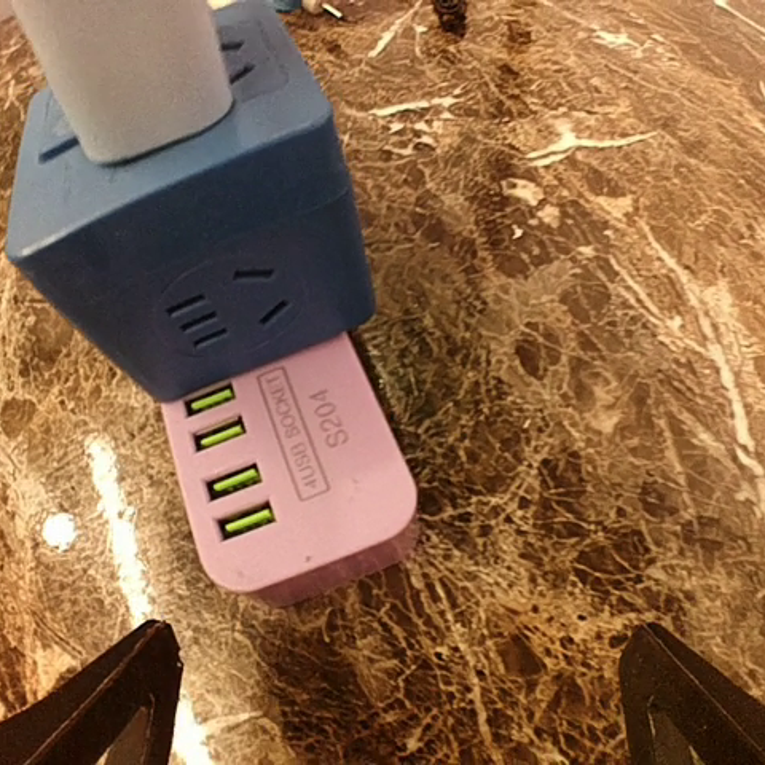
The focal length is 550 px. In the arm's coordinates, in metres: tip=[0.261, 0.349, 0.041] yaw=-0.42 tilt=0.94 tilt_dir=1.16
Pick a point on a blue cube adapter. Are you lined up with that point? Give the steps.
Blue cube adapter: at (200, 238)
Spot straight below the gripper: (405, 659)
Error right in the image ≈ -0.032 m
Error up in the image ≈ 0.062 m
Image right, in the arm's axes = (cos(yaw), sin(yaw)) = (cos(-0.42), sin(-0.42)) = (0.913, -0.408)
Image up, in the arm's axes = (-sin(yaw), cos(yaw)) = (0.408, 0.913)
Move = error right · image right + error up · image up = -0.032 · (0.913, -0.408) + 0.062 · (0.408, 0.913) = (-0.004, 0.070) m
Goal = tip + move = (0.261, 0.349) + (-0.004, 0.070) = (0.257, 0.419) m
Length of the move = √((-0.004)² + 0.070²) = 0.070 m
Lined up (within 0.02 m)? 0.070 ≥ 0.02, so no
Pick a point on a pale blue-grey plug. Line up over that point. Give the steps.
Pale blue-grey plug: at (113, 72)
Spot straight below the gripper: (405, 659)
Error right in the image ≈ -0.039 m
Error up in the image ≈ 0.069 m
Image right, in the arm's axes = (cos(yaw), sin(yaw)) = (cos(-0.42), sin(-0.42)) = (0.913, -0.408)
Image up, in the arm's axes = (-sin(yaw), cos(yaw)) = (0.408, 0.913)
Move = error right · image right + error up · image up = -0.039 · (0.913, -0.408) + 0.069 · (0.408, 0.913) = (-0.007, 0.079) m
Goal = tip + move = (0.261, 0.349) + (-0.007, 0.079) = (0.254, 0.428) m
Length of the move = √((-0.007)² + 0.079²) = 0.079 m
Lined up before moving (within 0.02 m)? 0.079 ≥ 0.02, so no
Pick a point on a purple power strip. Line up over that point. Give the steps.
Purple power strip: at (313, 488)
Spot straight below the gripper: (405, 659)
Error right in the image ≈ -0.019 m
Error up in the image ≈ 0.035 m
Image right, in the arm's axes = (cos(yaw), sin(yaw)) = (cos(-0.42), sin(-0.42)) = (0.913, -0.408)
Image up, in the arm's axes = (-sin(yaw), cos(yaw)) = (0.408, 0.913)
Move = error right · image right + error up · image up = -0.019 · (0.913, -0.408) + 0.035 · (0.408, 0.913) = (-0.003, 0.040) m
Goal = tip + move = (0.261, 0.349) + (-0.003, 0.040) = (0.258, 0.389) m
Length of the move = √((-0.003)² + 0.040²) = 0.040 m
Lined up before moving (within 0.02 m)? 0.040 ≥ 0.02, so no
